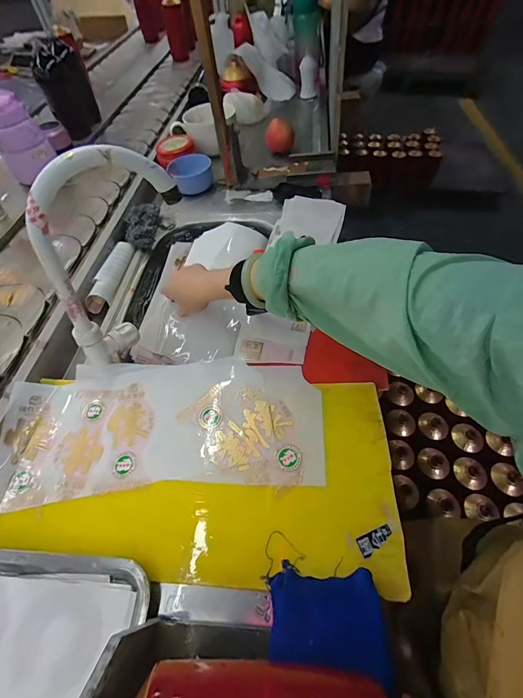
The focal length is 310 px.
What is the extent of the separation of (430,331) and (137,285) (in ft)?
1.83

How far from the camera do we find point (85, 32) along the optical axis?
157.9 cm

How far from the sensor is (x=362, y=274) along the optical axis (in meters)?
0.29

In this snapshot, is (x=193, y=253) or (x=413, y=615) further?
(x=193, y=253)

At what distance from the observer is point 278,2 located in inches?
76.91

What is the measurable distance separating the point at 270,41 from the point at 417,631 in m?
1.57

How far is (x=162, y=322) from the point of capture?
0.61 metres

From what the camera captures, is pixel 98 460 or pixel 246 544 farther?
pixel 98 460

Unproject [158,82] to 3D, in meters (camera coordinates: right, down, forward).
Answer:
(-0.392, -1.009, 1.177)

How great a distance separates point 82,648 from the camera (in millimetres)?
322

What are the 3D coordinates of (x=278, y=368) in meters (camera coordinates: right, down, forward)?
(0.027, 0.029, 0.473)

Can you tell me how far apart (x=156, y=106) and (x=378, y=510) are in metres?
1.32

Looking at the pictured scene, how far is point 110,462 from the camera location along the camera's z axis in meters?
0.42

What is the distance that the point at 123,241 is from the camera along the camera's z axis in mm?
665

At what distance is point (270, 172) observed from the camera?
2.620ft

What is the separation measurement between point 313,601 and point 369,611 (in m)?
0.05

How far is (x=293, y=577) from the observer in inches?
12.61

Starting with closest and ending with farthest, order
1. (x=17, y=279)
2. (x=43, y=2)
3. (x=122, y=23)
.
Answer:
(x=17, y=279) < (x=43, y=2) < (x=122, y=23)

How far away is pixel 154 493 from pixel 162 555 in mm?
69

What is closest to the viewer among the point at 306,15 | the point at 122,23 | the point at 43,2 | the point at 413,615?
the point at 413,615

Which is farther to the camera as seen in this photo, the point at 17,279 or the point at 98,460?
the point at 17,279

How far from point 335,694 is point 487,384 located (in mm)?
253

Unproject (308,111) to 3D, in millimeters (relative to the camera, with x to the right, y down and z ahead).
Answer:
(164, -836, 1095)
